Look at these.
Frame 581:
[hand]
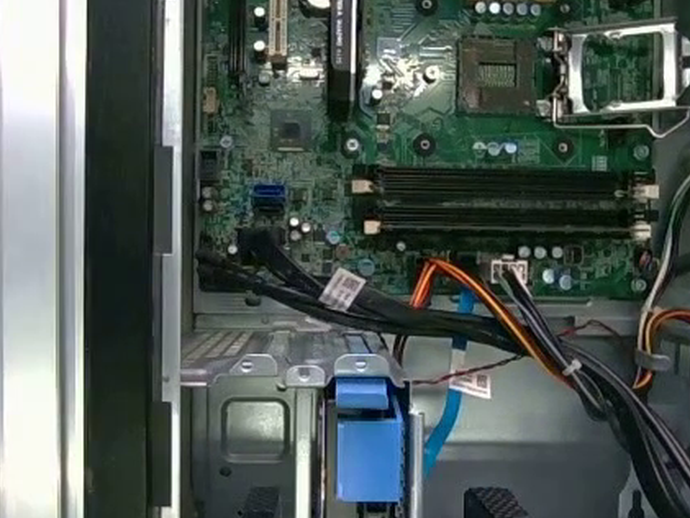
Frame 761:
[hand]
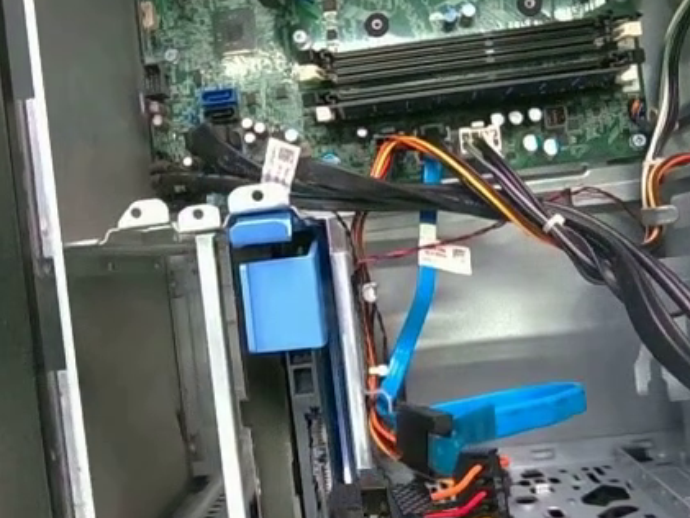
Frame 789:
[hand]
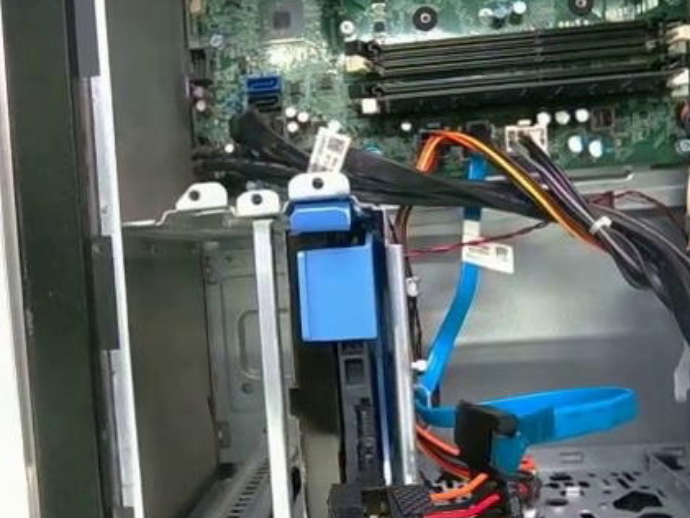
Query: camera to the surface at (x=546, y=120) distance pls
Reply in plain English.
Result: It's about 30.8 centimeters away.
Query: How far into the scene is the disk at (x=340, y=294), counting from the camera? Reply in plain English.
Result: 18.5 centimeters, roughly.
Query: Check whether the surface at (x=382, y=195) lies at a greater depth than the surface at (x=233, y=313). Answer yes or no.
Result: No
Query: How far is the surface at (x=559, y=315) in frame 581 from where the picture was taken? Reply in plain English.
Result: The surface at (x=559, y=315) in frame 581 sits about 36.2 centimeters away.
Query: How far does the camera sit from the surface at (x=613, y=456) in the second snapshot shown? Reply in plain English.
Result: Roughly 32.9 centimeters.
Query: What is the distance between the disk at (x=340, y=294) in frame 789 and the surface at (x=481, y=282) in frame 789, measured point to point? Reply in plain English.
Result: Approximately 17.0 centimeters.
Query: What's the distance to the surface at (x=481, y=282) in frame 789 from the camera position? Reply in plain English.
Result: It's roughly 33.9 centimeters from the lens.
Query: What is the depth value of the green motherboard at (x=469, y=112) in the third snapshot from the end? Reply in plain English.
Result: It's roughly 35.0 centimeters from the lens.
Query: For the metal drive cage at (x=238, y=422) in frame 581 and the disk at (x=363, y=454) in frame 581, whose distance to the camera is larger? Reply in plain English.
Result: It would be the metal drive cage.
